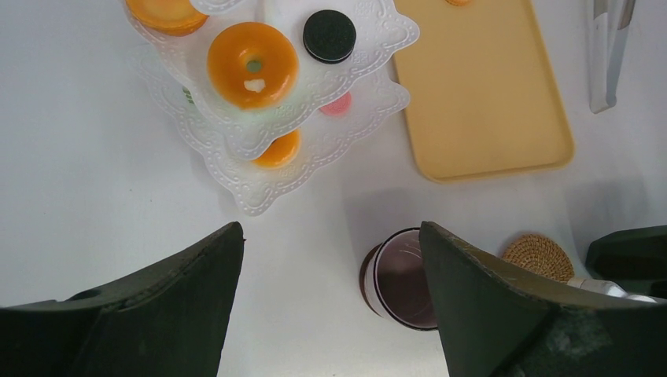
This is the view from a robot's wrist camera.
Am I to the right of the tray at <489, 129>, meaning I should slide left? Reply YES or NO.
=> NO
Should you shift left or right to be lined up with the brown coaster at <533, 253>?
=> Looks like right.
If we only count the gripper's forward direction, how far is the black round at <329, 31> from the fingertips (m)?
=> The black round at <329, 31>: 0.205m.
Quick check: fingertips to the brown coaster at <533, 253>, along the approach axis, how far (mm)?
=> 120mm.
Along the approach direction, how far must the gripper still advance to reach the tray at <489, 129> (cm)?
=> Approx. 26.1cm.
